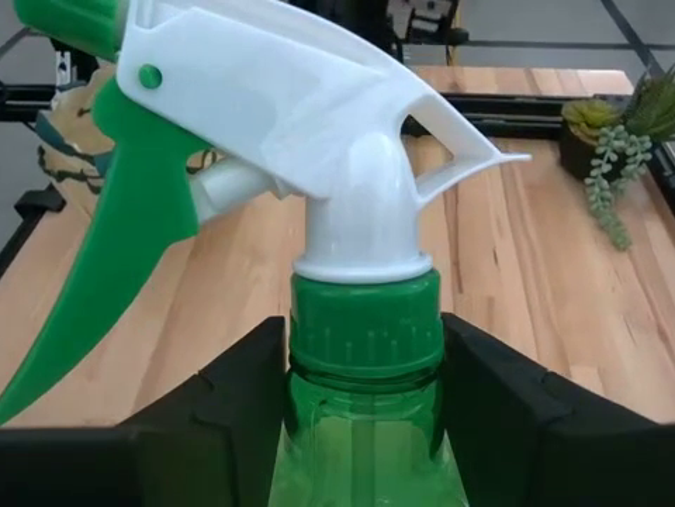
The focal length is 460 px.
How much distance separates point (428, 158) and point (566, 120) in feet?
0.533

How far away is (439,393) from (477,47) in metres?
2.897

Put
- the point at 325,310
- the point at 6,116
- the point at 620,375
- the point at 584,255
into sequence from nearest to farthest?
1. the point at 325,310
2. the point at 620,375
3. the point at 584,255
4. the point at 6,116

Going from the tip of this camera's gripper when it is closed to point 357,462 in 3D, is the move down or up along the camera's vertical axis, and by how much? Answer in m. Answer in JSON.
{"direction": "down", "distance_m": 0.018}

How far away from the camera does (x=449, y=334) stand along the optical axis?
0.095 m

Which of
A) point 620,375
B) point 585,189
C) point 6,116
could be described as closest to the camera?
point 620,375

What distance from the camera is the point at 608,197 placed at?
0.515 m

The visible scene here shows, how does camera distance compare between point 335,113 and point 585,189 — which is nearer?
point 335,113

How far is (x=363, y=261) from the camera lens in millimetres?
81

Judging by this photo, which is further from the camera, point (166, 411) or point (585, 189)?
point (585, 189)

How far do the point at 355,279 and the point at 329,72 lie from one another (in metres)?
0.036

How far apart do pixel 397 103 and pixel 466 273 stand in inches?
16.10

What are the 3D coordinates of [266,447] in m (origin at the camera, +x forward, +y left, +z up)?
(0.081, 0.013, -0.035)

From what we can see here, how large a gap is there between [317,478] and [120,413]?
357 millimetres

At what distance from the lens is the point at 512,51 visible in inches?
101.04

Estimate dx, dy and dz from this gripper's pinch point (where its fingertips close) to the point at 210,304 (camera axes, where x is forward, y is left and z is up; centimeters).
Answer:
(33.8, 13.2, -3.2)

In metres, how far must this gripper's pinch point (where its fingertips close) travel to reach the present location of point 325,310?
0.031

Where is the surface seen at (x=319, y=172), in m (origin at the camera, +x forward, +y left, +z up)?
(0.078, 0.003, 0.014)

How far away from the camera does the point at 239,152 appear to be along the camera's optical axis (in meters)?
0.076

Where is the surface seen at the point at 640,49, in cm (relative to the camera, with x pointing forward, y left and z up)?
(255.0, -165.0, 110.8)

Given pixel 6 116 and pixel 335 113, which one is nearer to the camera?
pixel 335 113

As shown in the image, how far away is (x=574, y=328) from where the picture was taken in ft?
1.410

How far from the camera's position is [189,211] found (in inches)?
3.07

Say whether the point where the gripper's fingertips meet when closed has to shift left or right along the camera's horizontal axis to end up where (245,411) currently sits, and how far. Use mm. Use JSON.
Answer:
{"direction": "left", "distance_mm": 19}

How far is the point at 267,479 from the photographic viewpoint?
83 millimetres

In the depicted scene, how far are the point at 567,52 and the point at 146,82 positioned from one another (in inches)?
117.92

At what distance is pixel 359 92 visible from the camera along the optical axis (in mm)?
80
